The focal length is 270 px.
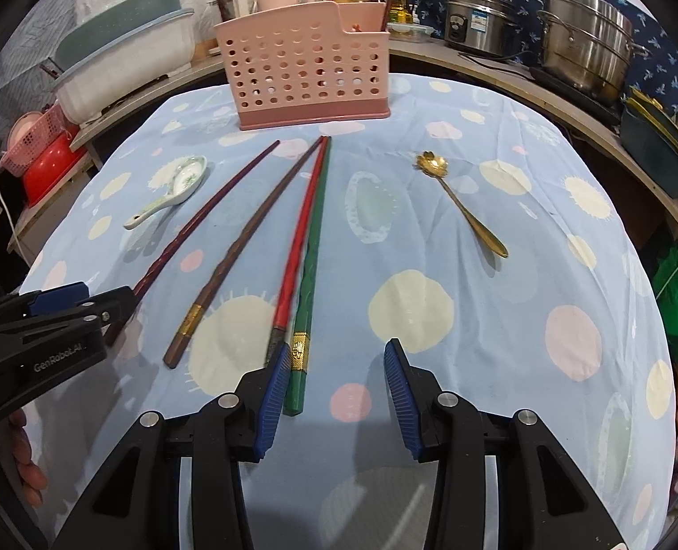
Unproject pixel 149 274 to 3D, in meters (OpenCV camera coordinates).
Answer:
(-0.132, -0.001, 0.160)

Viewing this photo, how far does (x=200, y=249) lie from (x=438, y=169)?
19.3 centimetres

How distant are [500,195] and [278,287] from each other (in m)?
0.178

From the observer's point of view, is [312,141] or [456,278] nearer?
[456,278]

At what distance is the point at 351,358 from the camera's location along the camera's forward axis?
5.05 inches

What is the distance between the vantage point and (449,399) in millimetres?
73

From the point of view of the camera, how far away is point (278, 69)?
0.229 metres

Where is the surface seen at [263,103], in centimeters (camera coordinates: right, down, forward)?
(-8.7, -19.9, 26.5)

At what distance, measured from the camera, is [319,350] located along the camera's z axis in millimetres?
132

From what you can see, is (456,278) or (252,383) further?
(456,278)

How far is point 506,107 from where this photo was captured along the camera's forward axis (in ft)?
0.974

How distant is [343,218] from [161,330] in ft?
0.453

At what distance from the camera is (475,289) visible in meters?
0.143

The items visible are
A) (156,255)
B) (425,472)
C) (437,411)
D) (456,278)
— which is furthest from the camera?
(156,255)

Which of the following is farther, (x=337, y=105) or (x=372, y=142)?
(x=337, y=105)

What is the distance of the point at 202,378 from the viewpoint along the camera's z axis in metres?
0.123

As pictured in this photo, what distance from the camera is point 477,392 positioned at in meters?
0.111

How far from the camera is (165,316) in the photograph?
0.146 m

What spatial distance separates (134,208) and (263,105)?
0.183 m

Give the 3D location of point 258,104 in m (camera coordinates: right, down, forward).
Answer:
(-0.095, -0.202, 0.269)

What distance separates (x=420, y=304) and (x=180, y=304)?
0.142m

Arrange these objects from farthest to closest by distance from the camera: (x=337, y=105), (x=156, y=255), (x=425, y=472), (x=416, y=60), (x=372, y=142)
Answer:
(x=416, y=60) > (x=337, y=105) > (x=372, y=142) > (x=156, y=255) > (x=425, y=472)

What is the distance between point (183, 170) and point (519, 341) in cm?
30.7
